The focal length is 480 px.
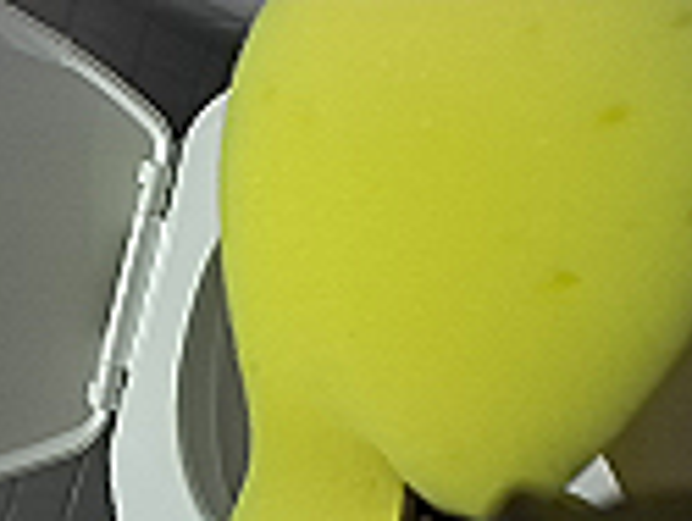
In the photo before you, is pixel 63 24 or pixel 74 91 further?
pixel 63 24

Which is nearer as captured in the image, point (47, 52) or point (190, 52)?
point (47, 52)

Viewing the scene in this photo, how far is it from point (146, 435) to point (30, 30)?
30.1 cm

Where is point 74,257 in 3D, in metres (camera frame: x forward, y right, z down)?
(0.392, -0.214, -0.002)

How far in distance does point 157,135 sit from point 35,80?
8.7 cm

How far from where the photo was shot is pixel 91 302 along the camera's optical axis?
40.4 centimetres

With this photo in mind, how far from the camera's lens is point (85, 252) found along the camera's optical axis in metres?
0.40

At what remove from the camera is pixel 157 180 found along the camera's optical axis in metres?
0.40

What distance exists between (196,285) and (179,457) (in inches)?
4.81

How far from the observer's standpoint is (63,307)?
39.5cm

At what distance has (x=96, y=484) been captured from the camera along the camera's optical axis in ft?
2.61

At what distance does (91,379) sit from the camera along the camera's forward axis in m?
0.41

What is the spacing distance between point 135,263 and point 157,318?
5.0 cm

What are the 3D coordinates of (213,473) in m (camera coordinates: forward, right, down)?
(0.354, -0.096, 0.155)

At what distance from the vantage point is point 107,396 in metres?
0.41

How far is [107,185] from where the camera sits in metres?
0.40

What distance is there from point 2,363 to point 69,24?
1.247 ft

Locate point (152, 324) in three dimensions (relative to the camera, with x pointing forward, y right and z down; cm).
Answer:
(39.3, -15.4, 5.1)

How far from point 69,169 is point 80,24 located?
271mm

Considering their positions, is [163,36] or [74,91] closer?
[74,91]

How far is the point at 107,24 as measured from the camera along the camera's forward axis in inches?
22.30
